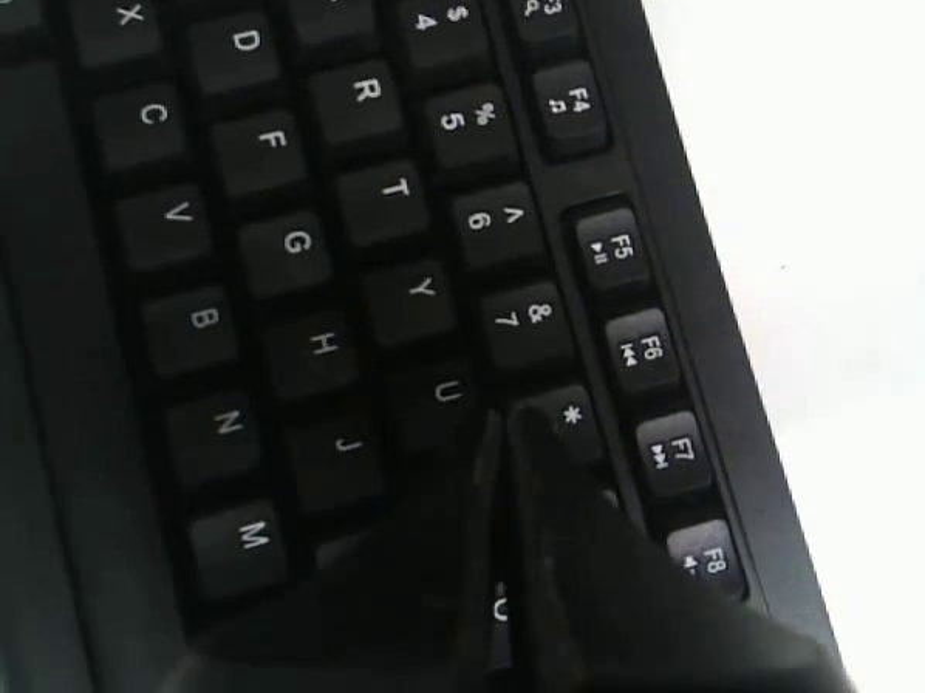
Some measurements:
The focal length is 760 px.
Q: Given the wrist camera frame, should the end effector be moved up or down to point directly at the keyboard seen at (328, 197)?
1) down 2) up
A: 2
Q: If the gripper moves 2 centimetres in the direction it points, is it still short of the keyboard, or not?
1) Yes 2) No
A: 1
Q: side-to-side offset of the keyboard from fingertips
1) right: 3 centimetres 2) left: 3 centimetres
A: 2
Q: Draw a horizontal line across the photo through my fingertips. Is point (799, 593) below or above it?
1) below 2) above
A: 1
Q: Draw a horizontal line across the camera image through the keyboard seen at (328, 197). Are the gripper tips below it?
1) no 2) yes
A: 2
